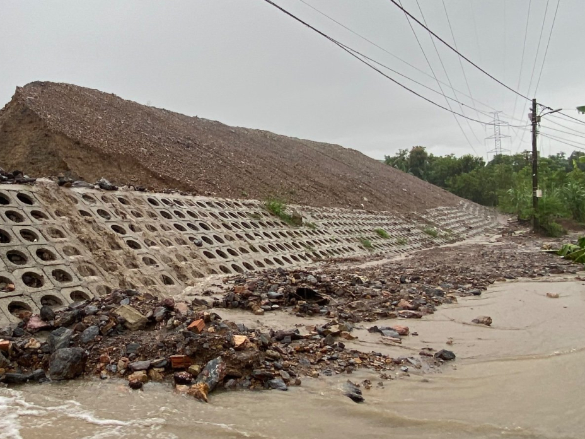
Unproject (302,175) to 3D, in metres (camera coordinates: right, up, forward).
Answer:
(0.31, 2.22, 29.17)

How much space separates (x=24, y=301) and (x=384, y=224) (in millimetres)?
22731

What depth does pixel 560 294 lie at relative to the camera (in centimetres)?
1044

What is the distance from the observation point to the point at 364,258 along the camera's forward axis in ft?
69.5

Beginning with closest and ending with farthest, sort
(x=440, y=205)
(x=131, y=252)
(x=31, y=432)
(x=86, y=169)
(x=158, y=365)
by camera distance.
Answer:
(x=31, y=432) → (x=158, y=365) → (x=131, y=252) → (x=86, y=169) → (x=440, y=205)

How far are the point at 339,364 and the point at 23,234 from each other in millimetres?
5281

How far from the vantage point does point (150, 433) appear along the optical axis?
4125mm

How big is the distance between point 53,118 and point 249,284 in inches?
429

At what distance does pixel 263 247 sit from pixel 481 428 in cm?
1156

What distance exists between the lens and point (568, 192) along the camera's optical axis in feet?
126

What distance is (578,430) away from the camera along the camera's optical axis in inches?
170

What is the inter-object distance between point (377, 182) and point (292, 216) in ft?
71.6

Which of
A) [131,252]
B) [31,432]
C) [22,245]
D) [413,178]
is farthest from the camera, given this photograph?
[413,178]

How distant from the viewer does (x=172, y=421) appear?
172 inches

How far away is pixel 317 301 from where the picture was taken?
863 centimetres

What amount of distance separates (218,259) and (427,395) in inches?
328

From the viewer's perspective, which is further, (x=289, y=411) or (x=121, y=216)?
(x=121, y=216)

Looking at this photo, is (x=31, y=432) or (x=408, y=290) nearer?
(x=31, y=432)

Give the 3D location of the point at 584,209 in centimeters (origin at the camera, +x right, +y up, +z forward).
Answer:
(1623, 67, 3681)

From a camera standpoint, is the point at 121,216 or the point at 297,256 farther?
the point at 297,256

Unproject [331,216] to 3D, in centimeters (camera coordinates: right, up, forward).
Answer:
(139, 17, 2394)

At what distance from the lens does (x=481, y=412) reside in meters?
4.64

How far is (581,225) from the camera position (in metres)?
40.4
